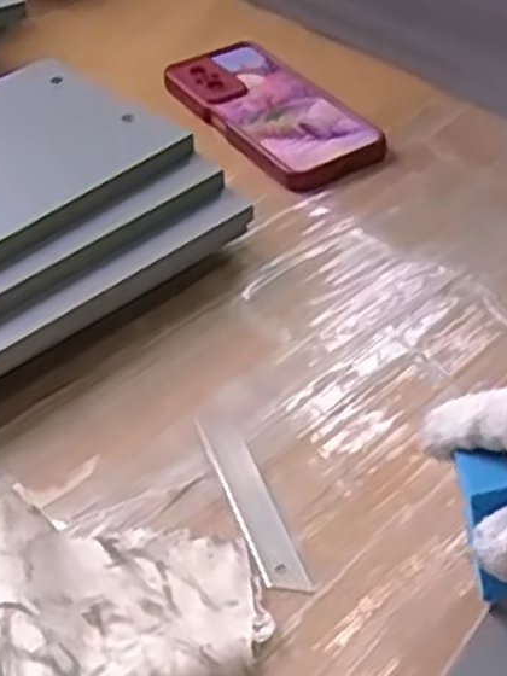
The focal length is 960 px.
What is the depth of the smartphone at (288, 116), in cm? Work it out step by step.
Edge pixels: (187, 58), (350, 172)
True size across the line of sight ~ 13.7 cm
Size in the image = sqrt((350 - 187)**2 + (172 - 58)**2) = 199 px
Distance from the camera = focal length * true size / size in the image = 960 * 13.7 / 199 = 66.1 cm
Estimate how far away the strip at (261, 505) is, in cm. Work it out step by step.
Edge pixels: (213, 418), (292, 590)
True size across the line of sight ~ 8.4 cm
Size in the image = sqrt((292 - 213)**2 + (590 - 418)**2) = 189 px
Distance from the camera = focal length * true size / size in the image = 960 * 8.4 / 189 = 42.7 cm
